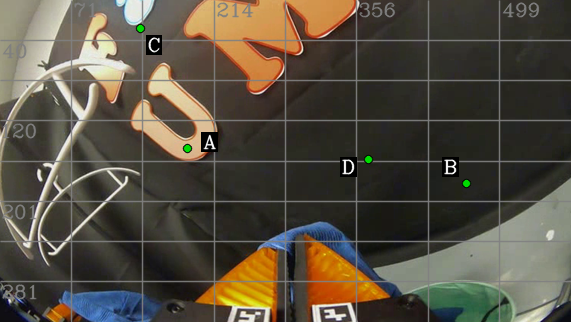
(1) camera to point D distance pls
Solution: That's 27.7 inches.
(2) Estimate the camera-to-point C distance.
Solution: Depth: 21.3 inches.
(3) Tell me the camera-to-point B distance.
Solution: Maybe 27.9 inches.
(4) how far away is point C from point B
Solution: Approximately 49.1 inches.
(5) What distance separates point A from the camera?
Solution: Maybe 29.3 inches.
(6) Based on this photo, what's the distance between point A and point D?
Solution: 22.4 inches
